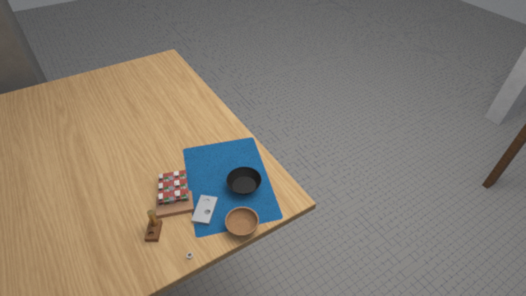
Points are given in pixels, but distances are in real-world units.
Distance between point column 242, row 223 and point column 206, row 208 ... 11 cm
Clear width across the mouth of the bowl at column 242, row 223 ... 9 cm
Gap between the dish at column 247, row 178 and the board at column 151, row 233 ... 21 cm
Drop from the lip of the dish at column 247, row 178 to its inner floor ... 3 cm
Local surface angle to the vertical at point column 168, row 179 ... 80 deg
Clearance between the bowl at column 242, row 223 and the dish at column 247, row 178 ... 5 cm
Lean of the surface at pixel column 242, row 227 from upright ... 88 deg
